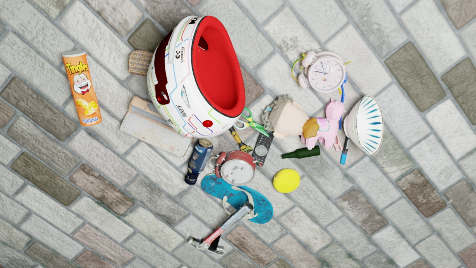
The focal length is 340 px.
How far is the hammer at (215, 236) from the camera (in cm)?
118.5
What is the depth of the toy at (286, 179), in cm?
115.1
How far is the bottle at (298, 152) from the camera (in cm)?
111.0
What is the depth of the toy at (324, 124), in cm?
104.1
